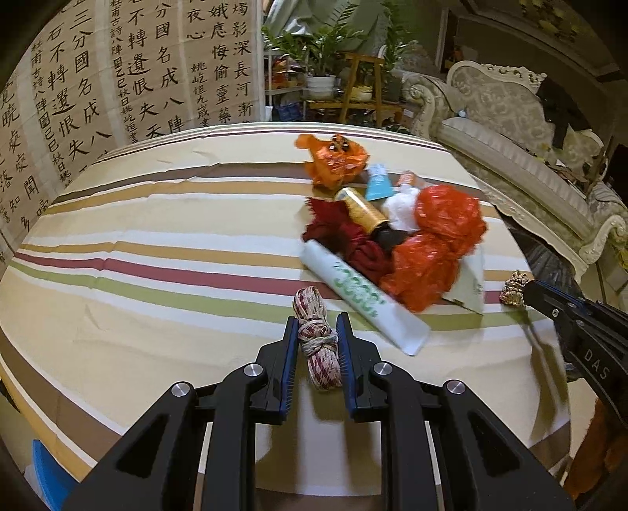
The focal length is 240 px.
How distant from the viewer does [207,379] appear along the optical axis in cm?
11.0

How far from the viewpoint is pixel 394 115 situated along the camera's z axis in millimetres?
2287

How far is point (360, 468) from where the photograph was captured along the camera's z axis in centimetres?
8.4

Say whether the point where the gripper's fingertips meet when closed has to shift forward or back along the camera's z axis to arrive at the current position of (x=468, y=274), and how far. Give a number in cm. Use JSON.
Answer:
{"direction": "forward", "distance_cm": 2.3}

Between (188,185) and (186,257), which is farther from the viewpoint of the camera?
(188,185)

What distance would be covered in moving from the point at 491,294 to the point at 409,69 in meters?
3.364

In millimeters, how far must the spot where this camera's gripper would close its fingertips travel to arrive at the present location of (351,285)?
32

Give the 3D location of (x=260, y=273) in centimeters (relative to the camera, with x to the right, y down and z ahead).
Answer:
(-3.8, 0.6, 15.8)

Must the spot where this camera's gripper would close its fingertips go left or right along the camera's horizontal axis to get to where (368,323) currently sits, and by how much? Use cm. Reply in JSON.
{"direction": "right", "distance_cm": 3.1}

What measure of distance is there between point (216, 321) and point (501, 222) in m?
0.292

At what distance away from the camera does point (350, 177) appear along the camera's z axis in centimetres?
22.1

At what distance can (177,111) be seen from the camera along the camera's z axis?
2.139ft

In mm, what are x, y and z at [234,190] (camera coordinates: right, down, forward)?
(-82, -73, 221)

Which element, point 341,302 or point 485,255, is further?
point 485,255

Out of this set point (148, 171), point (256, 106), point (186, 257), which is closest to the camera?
point (186, 257)

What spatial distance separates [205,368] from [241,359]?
0.88 inches

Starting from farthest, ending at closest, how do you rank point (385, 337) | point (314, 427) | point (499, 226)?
point (499, 226) > point (385, 337) > point (314, 427)

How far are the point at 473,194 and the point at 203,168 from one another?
331 millimetres

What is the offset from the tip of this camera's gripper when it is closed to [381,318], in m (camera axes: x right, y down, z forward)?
(0.037, -0.003, 0.002)

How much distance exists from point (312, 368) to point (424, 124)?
1.692 m

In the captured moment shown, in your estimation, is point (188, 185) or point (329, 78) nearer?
point (188, 185)

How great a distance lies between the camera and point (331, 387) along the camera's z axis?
10.4 cm

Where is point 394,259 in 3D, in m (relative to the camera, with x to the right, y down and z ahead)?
(0.044, -0.003, 0.132)

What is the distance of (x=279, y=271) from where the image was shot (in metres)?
0.160

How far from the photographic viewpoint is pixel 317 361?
106mm

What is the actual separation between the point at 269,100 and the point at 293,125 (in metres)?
0.973

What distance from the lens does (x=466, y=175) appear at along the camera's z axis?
0.278 meters
